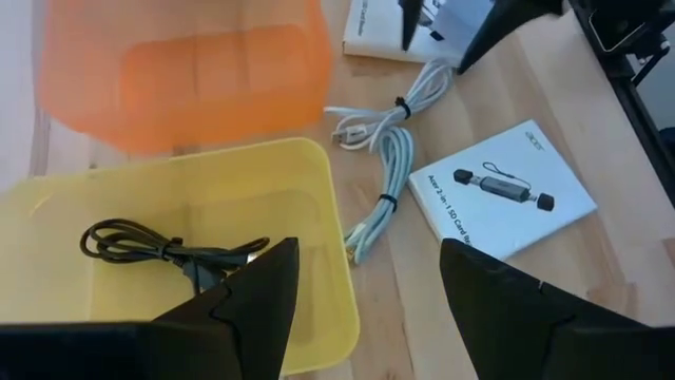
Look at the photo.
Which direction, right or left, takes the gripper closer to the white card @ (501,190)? right
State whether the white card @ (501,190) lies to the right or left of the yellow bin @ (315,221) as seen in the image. right
